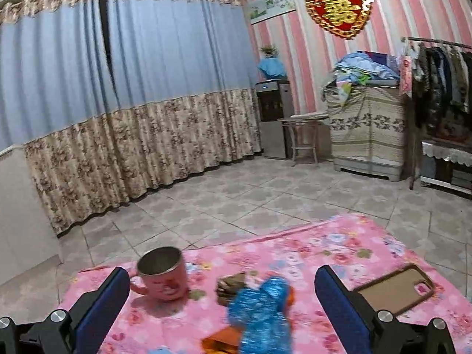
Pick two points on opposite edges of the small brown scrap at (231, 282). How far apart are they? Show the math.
Actual size: about 5.8 cm
Endpoints: (216, 299), (242, 272)
Apparent size = sqrt((242 - 216)^2 + (299 - 272)^2) = 37 px
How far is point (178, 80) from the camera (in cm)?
222.2
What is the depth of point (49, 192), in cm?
164.2
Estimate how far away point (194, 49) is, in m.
2.20
